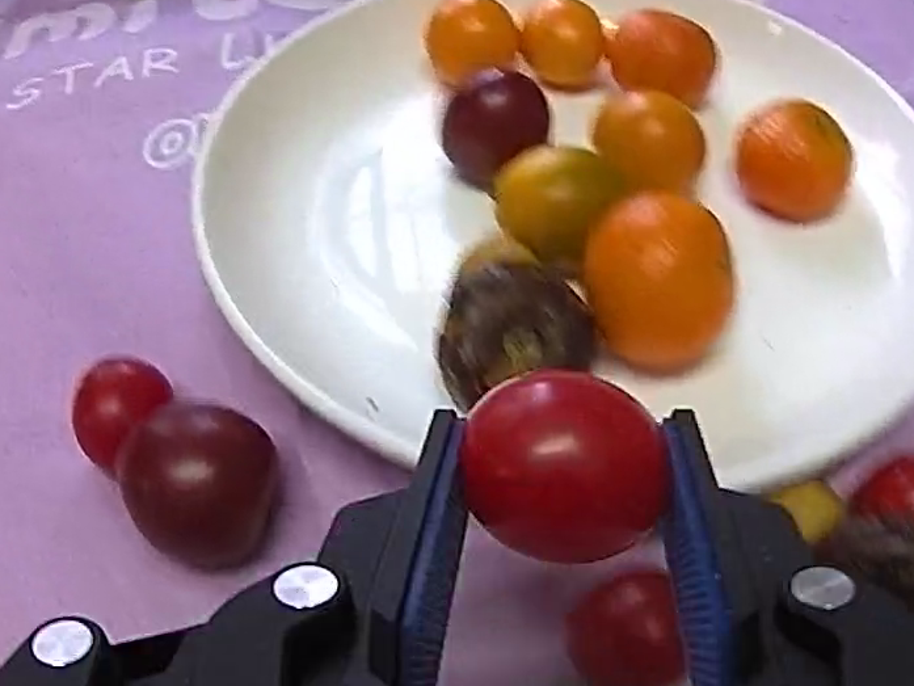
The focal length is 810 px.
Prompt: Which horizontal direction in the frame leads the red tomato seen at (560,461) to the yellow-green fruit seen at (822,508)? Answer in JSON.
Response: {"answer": "right"}

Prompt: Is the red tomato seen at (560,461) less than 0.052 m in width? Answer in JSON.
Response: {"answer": true}

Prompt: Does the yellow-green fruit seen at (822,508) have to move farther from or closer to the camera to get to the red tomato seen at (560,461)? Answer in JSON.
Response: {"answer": "closer"}

